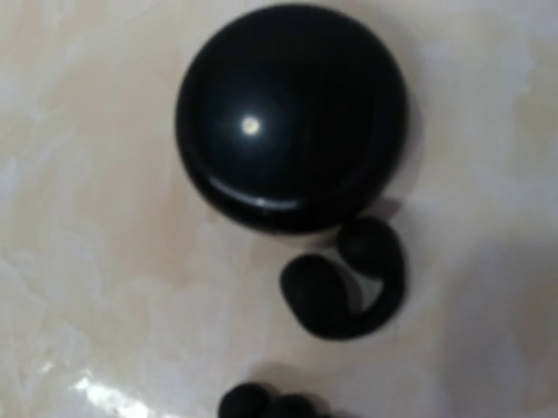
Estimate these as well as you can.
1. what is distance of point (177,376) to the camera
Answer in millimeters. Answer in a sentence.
The picture puts point (177,376) at a depth of 108 millimeters.
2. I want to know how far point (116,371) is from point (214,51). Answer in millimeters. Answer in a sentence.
As the crow flies, point (116,371) to point (214,51) is 86 millimeters.
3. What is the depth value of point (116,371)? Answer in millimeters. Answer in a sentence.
The distance from the camera to point (116,371) is 113 millimeters.
